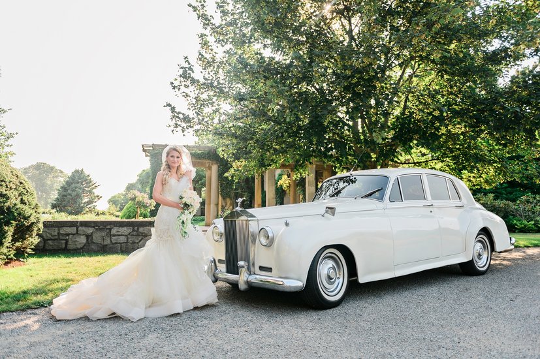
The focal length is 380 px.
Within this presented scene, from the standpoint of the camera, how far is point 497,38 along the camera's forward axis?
8766mm

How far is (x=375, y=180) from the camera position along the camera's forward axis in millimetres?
5773

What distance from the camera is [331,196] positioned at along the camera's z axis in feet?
19.9

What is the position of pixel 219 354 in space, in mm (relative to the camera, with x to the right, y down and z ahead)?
(-416, 1446, 3137)

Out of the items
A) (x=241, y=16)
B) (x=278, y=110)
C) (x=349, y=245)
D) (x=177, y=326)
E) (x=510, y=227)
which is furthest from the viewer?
(x=510, y=227)

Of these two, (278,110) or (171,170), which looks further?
(278,110)

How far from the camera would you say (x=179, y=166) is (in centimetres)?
525

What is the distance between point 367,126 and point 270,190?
34.1 feet

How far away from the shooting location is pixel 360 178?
598 centimetres

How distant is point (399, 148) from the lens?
33.1 feet

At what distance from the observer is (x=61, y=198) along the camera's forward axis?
4416 centimetres

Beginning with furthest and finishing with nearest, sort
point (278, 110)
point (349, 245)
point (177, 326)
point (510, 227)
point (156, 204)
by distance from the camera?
1. point (156, 204)
2. point (510, 227)
3. point (278, 110)
4. point (349, 245)
5. point (177, 326)

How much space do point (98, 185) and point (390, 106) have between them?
54.8 m

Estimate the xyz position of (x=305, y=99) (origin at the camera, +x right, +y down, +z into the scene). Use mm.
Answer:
(770, -1715, 8125)

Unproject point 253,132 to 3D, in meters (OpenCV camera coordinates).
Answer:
(-0.40, -1.17, 9.34)

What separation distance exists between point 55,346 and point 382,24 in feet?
26.3

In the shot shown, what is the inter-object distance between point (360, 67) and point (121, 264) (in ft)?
18.7

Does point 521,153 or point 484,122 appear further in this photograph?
point 521,153

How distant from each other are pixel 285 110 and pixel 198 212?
116 ft

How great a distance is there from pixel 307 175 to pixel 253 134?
9977 millimetres

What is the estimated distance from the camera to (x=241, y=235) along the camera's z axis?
4.82 meters

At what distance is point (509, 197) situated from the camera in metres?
19.7

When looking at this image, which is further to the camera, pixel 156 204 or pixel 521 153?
pixel 156 204
